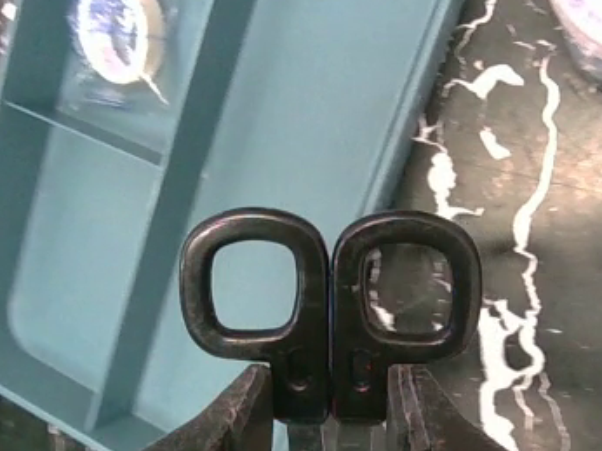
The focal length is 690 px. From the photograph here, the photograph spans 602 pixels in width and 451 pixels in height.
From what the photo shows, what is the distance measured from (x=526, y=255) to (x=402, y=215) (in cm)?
9.2

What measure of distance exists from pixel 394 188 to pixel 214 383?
104 millimetres

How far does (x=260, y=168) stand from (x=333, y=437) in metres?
0.128

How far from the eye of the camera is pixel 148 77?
264 mm

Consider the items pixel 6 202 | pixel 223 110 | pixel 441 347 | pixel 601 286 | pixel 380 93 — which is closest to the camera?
pixel 441 347

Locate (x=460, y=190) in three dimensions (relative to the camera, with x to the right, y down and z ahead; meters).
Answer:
(0.053, -0.011, 0.224)

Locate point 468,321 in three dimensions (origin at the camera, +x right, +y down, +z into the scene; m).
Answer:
(0.035, 0.020, 0.140)

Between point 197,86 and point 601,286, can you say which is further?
point 197,86

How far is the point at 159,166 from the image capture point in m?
0.263

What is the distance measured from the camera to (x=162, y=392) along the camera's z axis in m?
0.272

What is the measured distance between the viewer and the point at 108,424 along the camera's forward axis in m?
0.264

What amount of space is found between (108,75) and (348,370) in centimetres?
16.8

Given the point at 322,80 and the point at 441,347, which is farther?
the point at 322,80

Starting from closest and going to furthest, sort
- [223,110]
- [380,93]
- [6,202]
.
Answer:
[380,93] < [223,110] < [6,202]

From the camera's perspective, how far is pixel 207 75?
24.8 centimetres

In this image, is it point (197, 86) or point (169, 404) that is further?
point (169, 404)

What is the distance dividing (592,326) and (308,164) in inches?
4.34

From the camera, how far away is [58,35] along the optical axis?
280 millimetres

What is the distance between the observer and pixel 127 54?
258 mm

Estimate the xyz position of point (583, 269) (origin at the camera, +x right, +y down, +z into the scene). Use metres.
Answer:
(0.089, 0.013, 0.207)

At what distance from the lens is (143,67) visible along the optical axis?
0.849ft

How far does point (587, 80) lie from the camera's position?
208mm

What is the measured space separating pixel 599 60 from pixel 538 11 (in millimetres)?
41
